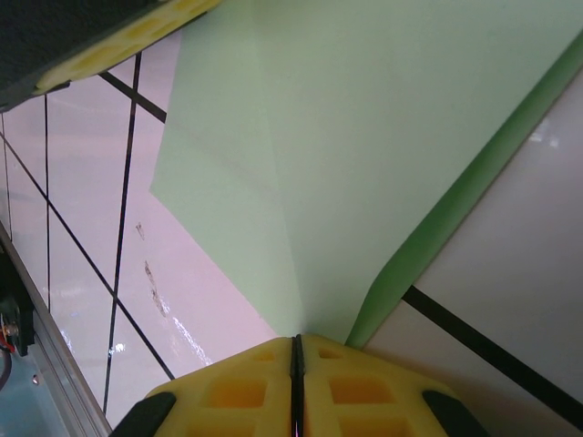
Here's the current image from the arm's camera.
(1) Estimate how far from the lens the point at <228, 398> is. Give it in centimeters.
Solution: Roughly 7.2 centimeters.
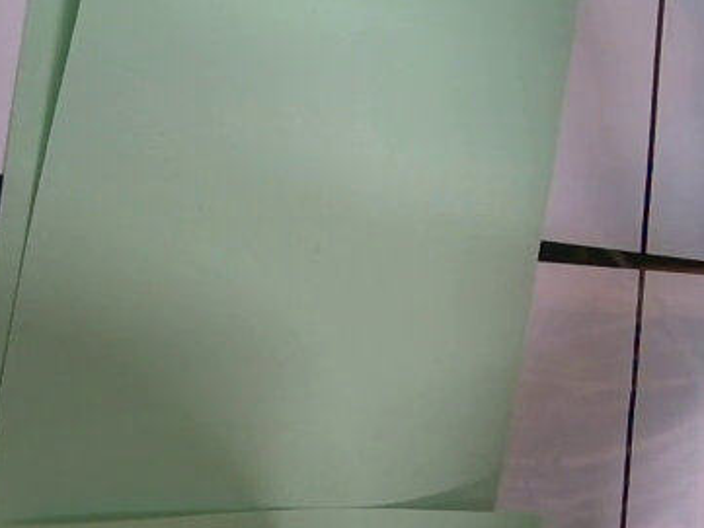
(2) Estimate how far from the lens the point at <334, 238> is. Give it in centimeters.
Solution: Roughly 10.2 centimeters.
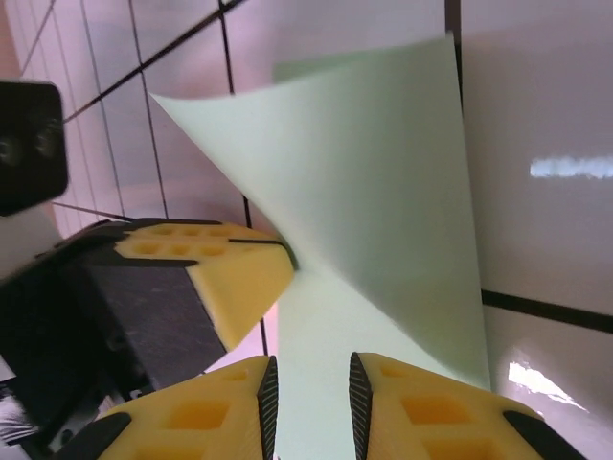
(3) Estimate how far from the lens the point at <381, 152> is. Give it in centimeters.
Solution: Roughly 10.6 centimeters.
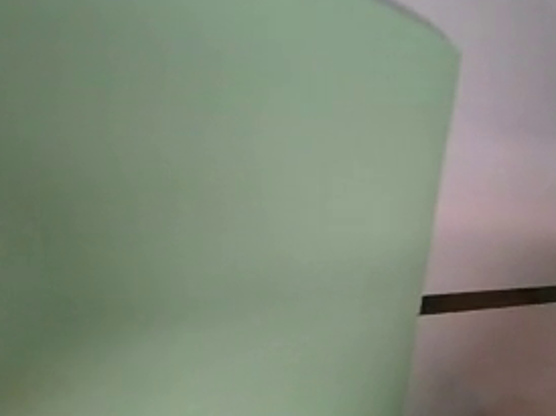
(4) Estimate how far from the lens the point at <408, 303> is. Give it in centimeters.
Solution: Roughly 15.4 centimeters.
